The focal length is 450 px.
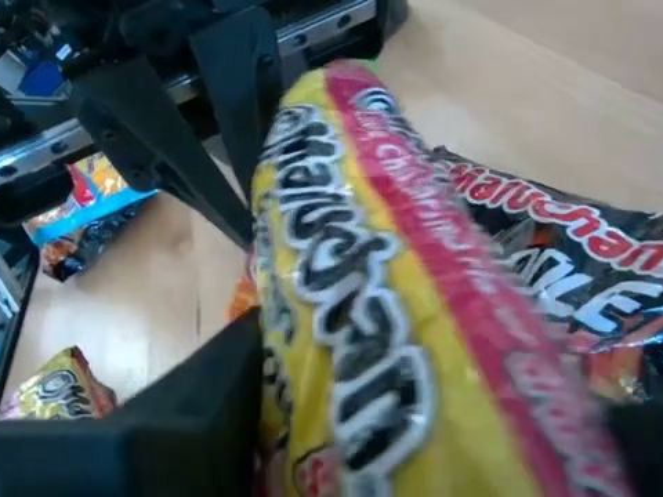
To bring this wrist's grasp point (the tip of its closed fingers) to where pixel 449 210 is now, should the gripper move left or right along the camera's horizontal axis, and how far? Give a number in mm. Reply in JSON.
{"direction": "right", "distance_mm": 20}

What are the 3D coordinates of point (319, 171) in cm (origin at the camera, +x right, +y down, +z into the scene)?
(-0.2, -1.5, 8.9)

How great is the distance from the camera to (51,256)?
14.66 inches

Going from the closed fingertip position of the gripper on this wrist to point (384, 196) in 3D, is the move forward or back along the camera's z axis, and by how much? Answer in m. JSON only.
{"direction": "back", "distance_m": 0.030}

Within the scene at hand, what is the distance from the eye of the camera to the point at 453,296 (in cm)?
6.4

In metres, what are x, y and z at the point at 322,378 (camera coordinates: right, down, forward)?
(-0.001, 0.019, 0.066)

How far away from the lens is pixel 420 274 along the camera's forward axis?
0.218 feet

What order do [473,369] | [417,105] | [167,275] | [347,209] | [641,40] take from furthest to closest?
[167,275], [417,105], [641,40], [347,209], [473,369]

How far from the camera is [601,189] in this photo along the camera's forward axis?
173mm

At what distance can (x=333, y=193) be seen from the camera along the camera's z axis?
0.276 feet

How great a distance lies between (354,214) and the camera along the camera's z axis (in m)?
0.079

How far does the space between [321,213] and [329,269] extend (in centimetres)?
1.3

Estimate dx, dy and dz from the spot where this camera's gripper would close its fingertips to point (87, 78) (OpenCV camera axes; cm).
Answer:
(-7.7, -7.3, 2.6)

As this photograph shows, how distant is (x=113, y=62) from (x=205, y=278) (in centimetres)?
16.4

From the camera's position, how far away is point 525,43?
0.236 m

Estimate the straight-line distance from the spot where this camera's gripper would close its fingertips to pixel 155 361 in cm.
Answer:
19.6

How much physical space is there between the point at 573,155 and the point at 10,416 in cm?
27.4

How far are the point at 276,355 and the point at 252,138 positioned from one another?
0.292 feet

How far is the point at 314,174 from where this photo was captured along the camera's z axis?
90 millimetres

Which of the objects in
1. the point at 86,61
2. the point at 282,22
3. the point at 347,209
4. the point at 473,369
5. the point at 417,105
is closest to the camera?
the point at 473,369

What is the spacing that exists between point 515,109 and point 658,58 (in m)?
0.052

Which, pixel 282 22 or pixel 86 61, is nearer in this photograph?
pixel 86 61

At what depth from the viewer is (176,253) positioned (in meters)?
0.320

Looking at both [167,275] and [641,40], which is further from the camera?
[167,275]

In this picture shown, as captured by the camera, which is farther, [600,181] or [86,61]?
[600,181]

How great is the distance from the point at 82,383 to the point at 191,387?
19.2 cm

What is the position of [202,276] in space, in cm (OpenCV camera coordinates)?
(-8.4, 1.8, 28.5)
